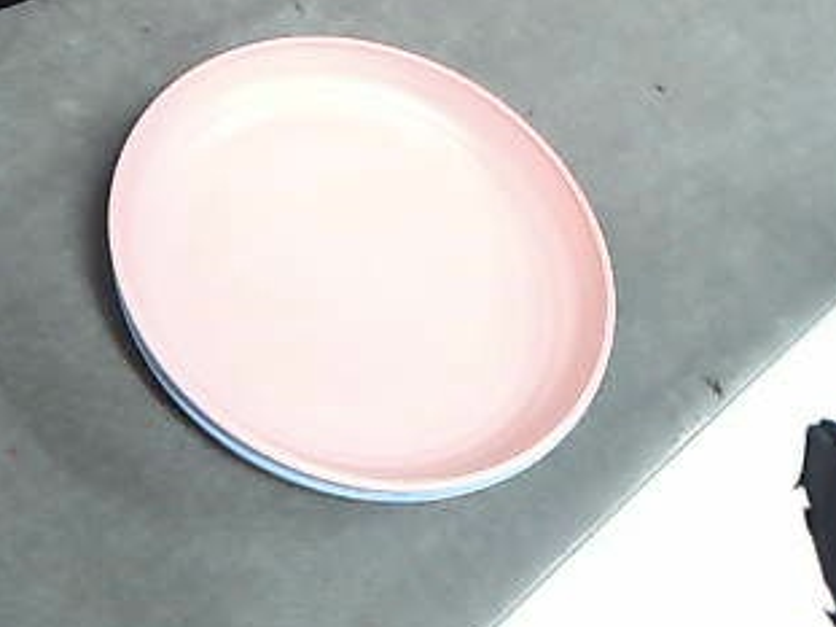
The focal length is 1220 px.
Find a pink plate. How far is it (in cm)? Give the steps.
Position in the image: (364, 270)
Endpoints: (174, 84), (543, 453)
Span in the image = √((543 − 174)² + (453 − 84)²) = 522 px
Physical span ≈ 19.9 cm
Depth = focal length × physical span ÷ span in the image = 1220 × 19.9 ÷ 522 = 46.5 cm
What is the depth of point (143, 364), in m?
0.45
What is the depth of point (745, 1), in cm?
65.9
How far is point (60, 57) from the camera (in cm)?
51.8
